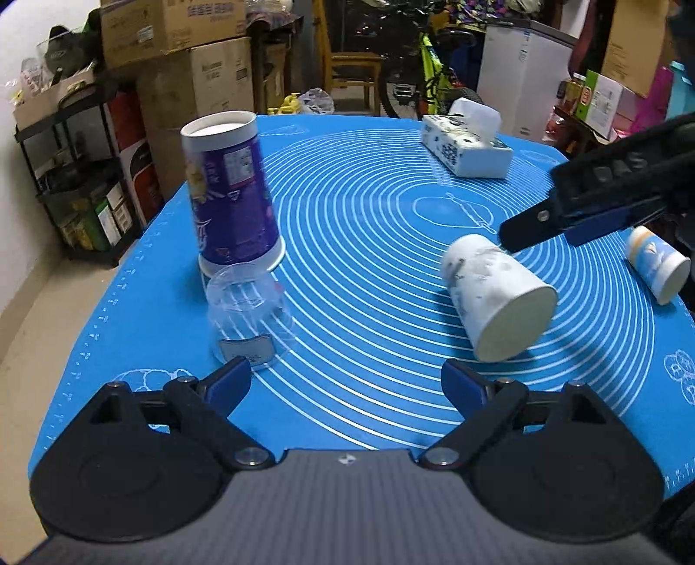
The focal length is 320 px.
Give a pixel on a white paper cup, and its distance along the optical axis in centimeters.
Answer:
(494,295), 17.4 centimeters

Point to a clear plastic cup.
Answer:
(248, 316)

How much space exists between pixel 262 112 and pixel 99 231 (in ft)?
2.630

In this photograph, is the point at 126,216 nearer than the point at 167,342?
No

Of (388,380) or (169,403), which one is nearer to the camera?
(169,403)

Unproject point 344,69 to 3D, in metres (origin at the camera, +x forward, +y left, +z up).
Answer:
(1.818, 0.024, 1.424)

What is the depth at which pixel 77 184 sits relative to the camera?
720 millimetres

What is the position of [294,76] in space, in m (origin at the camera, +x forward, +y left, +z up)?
(1.597, 0.315, 1.210)

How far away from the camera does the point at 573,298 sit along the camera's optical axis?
0.251 metres

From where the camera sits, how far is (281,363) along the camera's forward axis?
0.203 meters

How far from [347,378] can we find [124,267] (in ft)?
0.775

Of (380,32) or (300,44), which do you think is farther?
(380,32)

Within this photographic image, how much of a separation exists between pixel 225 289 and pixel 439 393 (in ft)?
0.478

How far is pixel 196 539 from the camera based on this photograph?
3.5 cm

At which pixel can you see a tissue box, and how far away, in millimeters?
(468, 144), 366 millimeters

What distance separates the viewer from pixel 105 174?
778 millimetres

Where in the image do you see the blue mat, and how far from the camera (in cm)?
[369,243], 29.1 cm

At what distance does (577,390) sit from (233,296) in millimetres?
173

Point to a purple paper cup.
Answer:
(231,195)

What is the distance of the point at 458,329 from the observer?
226 millimetres

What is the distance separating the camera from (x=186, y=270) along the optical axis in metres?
0.260

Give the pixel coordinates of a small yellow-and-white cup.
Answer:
[658,262]

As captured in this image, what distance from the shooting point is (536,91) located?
3.510ft
